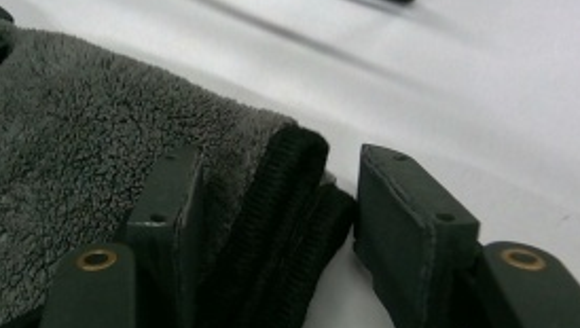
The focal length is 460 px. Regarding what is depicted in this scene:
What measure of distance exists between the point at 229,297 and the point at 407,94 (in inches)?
3.07

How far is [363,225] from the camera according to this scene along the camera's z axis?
0.307ft

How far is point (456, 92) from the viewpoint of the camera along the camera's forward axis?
130 mm

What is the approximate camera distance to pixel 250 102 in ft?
0.453

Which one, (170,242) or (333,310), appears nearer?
(170,242)

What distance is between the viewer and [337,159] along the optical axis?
126 millimetres

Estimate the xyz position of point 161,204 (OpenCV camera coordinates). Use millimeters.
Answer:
(-21, 6, 73)

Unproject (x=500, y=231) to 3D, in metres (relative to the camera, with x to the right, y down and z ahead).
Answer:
(0.048, 0.016, 0.112)

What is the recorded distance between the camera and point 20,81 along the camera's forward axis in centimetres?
11.6

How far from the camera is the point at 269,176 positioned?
0.086 m

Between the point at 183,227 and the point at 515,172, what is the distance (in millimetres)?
86

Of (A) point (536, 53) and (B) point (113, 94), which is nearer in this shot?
(B) point (113, 94)

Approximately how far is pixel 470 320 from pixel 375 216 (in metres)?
0.023

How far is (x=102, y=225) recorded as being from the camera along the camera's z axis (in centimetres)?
8.9

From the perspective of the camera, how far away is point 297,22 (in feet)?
0.491

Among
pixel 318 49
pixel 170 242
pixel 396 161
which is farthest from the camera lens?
pixel 318 49

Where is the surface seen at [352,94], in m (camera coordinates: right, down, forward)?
(0.018, -0.020, 0.134)

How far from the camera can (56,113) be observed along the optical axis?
0.343ft

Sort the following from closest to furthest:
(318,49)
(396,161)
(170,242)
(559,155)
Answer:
(170,242) < (396,161) < (559,155) < (318,49)

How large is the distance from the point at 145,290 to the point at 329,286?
0.054 metres

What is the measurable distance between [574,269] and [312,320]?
0.058 m

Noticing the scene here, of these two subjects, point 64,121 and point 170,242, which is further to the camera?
point 64,121
